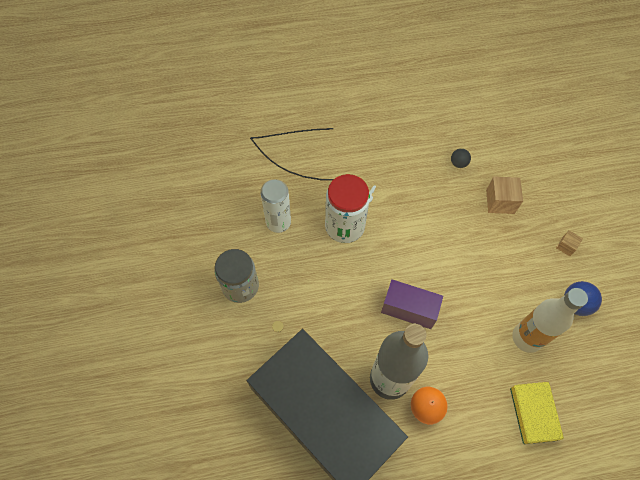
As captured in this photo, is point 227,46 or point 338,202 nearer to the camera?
point 338,202

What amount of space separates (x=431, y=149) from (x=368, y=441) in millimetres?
655

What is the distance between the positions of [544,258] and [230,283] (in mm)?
636

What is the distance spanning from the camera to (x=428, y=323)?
3.519ft

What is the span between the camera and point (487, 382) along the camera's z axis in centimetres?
105.5

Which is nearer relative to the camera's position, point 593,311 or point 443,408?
point 443,408

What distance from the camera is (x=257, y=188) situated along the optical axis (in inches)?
48.36

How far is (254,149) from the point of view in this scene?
127.1 centimetres

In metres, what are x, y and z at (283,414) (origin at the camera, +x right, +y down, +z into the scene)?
(-0.061, 0.291, 0.949)

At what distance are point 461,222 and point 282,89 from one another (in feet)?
1.71

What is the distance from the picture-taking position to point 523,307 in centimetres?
111.7

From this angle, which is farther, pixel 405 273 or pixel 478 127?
pixel 478 127

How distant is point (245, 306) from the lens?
3.658 ft

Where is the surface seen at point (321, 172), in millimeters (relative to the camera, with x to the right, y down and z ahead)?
(3, -148, 1246)

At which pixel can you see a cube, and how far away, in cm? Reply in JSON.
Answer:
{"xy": [504, 195], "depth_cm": 116.0}

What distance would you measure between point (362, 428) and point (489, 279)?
40.9cm

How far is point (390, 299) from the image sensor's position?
1061 mm

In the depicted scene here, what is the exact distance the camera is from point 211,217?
1.20m
